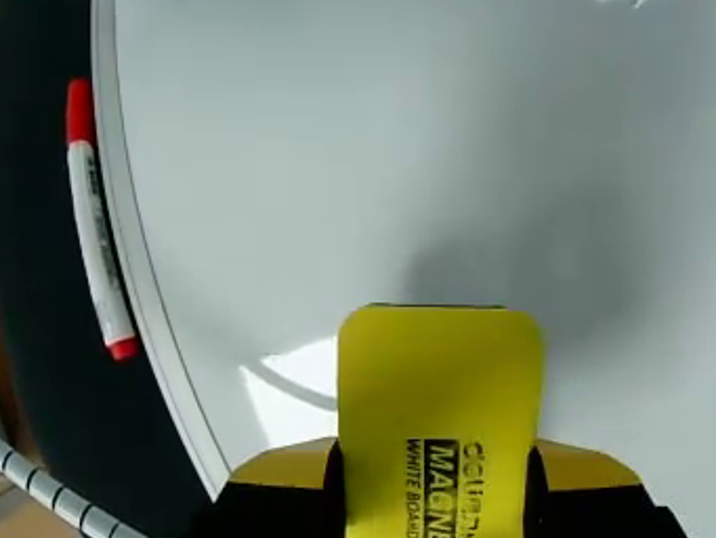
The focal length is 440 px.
Question: Distance of the yellow eraser at (x=439, y=436) from the lens? Roughly is fine.
Answer: about 0.09 m

Question: please estimate depth for the point at (x=376, y=444)
Roughly is fine.
Answer: about 0.09 m

Question: Quick one: the point at (x=150, y=440) nearer the lens than the point at (x=536, y=381)? Write 1 for yes and 0 for no.
Answer: 0

